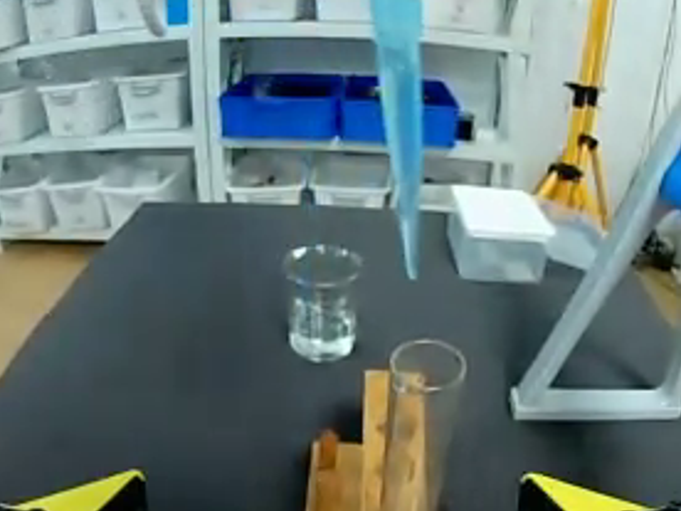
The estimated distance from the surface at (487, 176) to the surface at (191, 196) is 1.34 m.
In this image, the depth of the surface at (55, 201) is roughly 1.99 m.
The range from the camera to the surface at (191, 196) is 2.16 m.
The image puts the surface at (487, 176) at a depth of 2.35 m.
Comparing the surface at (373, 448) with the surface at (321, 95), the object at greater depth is the surface at (321, 95).
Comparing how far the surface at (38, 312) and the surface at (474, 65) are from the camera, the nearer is the surface at (38, 312).
